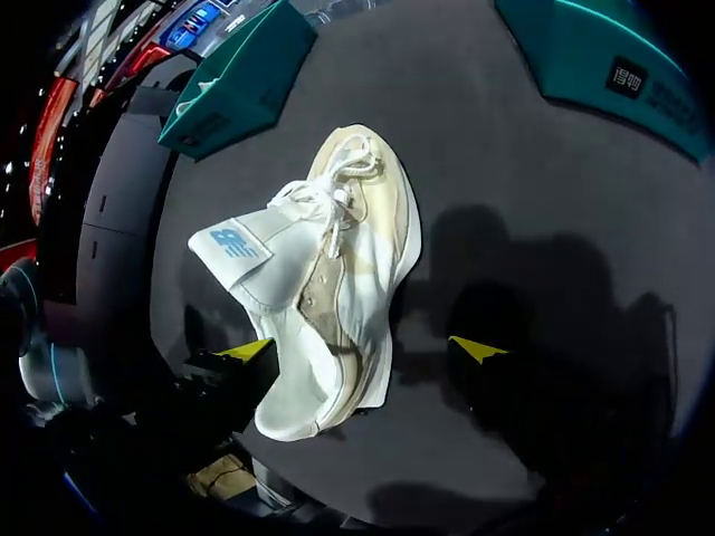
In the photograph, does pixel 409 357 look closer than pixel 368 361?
No

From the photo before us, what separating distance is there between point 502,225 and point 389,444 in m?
0.254

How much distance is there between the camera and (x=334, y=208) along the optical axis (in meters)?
0.153

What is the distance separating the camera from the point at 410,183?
22.9 centimetres

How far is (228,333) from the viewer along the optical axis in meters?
0.333

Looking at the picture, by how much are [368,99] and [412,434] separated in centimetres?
40.5

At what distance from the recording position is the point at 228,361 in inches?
2.92

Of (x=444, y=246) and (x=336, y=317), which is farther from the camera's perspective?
(x=444, y=246)

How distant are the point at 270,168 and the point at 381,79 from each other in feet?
0.698

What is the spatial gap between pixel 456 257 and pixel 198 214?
0.522 meters

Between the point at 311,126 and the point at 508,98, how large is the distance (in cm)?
27.1

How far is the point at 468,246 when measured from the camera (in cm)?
19.8

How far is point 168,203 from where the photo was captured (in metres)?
0.592

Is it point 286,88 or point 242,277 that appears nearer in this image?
point 242,277

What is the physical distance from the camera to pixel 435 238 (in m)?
0.212

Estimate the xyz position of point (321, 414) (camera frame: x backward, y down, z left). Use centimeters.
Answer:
(-13.8, 11.1, 2.9)

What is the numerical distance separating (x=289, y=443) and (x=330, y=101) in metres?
0.514

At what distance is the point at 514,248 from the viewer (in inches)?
7.03

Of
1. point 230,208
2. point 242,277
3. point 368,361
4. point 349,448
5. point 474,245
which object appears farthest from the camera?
point 230,208

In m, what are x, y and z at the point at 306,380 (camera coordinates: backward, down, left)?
(-0.148, 0.087, 0.040)

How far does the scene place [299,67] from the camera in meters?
0.359

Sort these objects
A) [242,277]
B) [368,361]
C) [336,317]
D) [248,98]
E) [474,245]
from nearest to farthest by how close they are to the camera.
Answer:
[242,277], [336,317], [368,361], [474,245], [248,98]

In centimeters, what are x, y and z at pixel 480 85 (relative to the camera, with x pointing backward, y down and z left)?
(-20.2, -20.6, -14.1)
